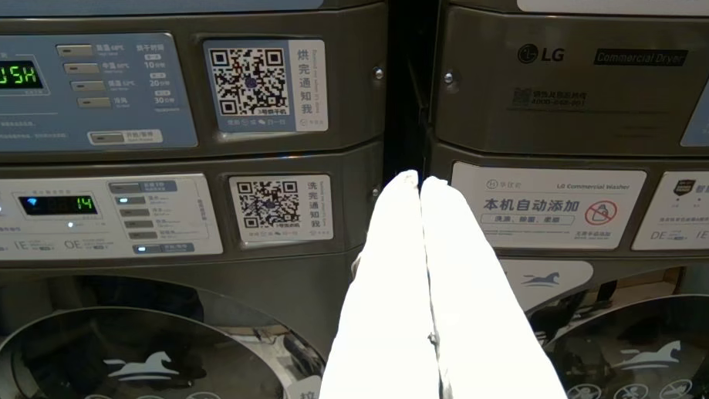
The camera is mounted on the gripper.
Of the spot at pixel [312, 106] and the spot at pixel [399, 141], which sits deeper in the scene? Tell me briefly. The spot at pixel [399, 141].
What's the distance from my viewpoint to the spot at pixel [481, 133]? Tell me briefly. Its depth is about 18.6 inches.
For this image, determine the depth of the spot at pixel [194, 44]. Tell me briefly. The camera is 16.5 inches from the spot at pixel [194, 44].
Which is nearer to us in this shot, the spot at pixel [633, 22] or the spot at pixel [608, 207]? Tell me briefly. The spot at pixel [633, 22], it seems.
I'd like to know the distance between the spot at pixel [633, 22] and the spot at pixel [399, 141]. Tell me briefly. The distance is about 9.4 inches.
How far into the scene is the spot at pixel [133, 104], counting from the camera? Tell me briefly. Approximately 17.5 inches.
